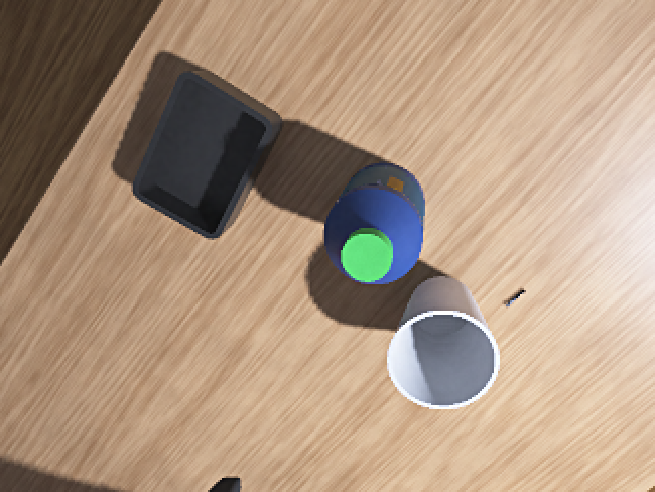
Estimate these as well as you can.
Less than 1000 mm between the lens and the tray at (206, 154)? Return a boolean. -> True
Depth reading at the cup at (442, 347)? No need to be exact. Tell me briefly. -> Somewhere near 493 mm.
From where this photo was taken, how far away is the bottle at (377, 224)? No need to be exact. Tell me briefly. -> Maybe 374 mm.
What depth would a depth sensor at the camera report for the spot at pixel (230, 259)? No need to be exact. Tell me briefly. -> Roughly 526 mm.
